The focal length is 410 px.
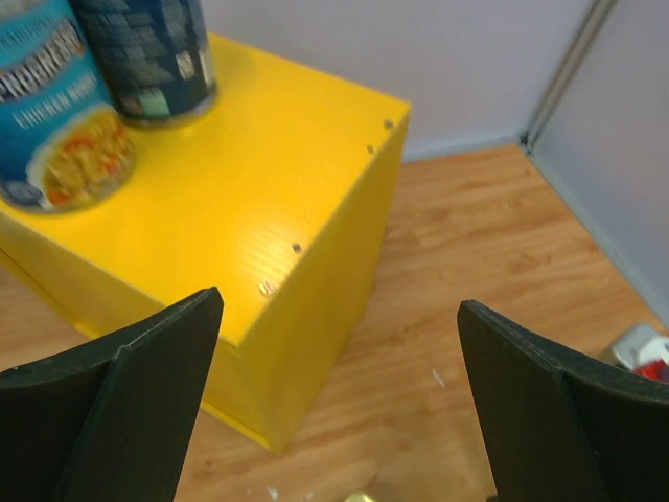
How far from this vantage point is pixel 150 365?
0.096m

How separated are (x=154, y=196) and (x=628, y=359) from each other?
30.4cm

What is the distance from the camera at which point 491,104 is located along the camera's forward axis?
79.6 cm

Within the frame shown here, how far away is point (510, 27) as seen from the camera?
2.198ft

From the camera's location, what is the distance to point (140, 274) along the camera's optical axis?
0.226m

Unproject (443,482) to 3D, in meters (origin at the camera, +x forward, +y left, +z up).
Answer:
(0.485, -0.123, -0.273)

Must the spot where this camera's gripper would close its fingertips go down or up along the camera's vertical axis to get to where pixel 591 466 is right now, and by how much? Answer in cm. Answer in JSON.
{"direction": "down", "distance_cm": 1.8}

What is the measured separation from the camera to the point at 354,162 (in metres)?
0.287

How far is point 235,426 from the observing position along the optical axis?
1.610 feet

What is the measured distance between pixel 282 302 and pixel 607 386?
0.616 feet

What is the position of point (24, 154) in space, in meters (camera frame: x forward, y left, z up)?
(0.210, 0.165, 0.052)

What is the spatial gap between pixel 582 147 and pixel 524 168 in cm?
10.9

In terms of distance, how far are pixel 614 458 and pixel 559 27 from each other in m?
0.834

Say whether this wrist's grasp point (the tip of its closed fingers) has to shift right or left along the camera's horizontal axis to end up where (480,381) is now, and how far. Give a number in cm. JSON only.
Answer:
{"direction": "right", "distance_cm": 4.4}

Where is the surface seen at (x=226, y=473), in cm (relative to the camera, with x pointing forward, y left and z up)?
(47.7, 13.5, -25.7)

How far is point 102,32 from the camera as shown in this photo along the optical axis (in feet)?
0.784

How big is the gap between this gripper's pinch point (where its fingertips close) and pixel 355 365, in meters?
0.435

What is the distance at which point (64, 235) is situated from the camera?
23.9 centimetres

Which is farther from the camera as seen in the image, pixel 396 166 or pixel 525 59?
pixel 525 59

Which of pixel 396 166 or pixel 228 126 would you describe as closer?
pixel 228 126

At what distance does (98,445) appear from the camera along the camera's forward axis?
0.077 metres

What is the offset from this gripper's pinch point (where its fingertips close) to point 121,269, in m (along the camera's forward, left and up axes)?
(0.079, 0.123, 0.010)

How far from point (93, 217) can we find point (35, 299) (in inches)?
17.83

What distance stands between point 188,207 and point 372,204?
0.153 meters

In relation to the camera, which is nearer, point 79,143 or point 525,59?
point 79,143

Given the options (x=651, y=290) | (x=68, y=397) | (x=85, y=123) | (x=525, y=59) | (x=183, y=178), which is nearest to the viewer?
(x=68, y=397)

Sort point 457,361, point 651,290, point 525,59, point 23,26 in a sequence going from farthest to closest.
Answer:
1. point 525,59
2. point 651,290
3. point 457,361
4. point 23,26
